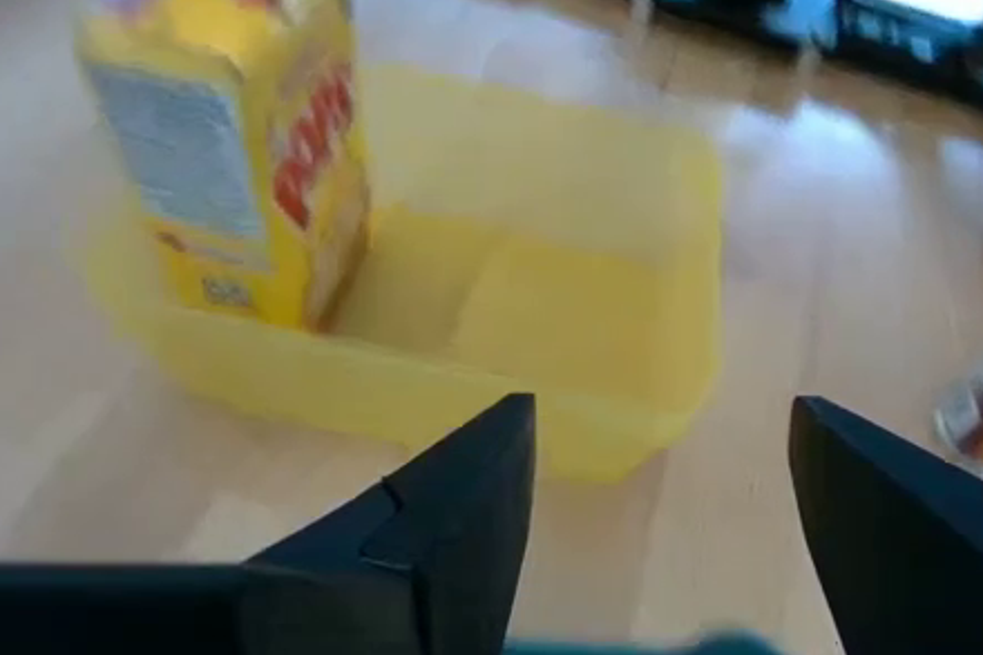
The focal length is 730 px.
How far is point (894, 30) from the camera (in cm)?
44.4
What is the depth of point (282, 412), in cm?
24.7
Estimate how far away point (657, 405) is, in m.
0.281
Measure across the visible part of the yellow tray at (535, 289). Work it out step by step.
True size ≈ 13.2 cm
Opposite edges: (374, 434), (446, 77)
Size in the image = √((446 − 374)² + (434 − 77)²) = 364 px
